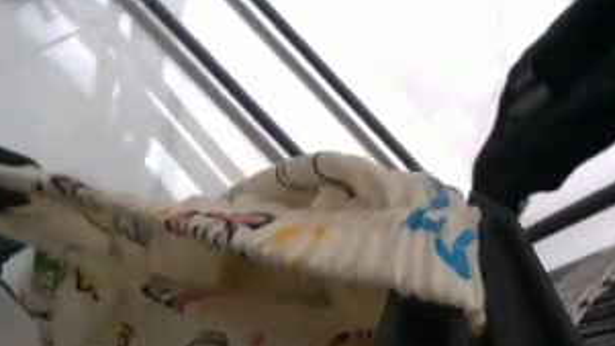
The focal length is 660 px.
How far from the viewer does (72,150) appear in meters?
0.963

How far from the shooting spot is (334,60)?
1.183m

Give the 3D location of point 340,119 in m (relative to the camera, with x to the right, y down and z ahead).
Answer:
(0.059, -0.090, 1.140)

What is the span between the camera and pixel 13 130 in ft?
3.099

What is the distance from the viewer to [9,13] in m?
1.008

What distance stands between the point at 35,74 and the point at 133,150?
0.538 ft

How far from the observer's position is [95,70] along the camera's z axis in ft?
3.343

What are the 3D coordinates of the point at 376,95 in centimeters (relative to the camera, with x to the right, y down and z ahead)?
(12.6, -13.8, 118.4)

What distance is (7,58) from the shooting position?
3.221 ft

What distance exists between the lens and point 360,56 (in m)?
1.205

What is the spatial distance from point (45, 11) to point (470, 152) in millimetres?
723

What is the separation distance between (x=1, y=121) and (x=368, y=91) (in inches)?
22.47

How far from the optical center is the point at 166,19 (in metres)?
1.083

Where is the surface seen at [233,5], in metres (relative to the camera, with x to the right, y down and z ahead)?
(-0.118, -0.279, 1.156)

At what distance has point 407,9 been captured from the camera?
1.286m
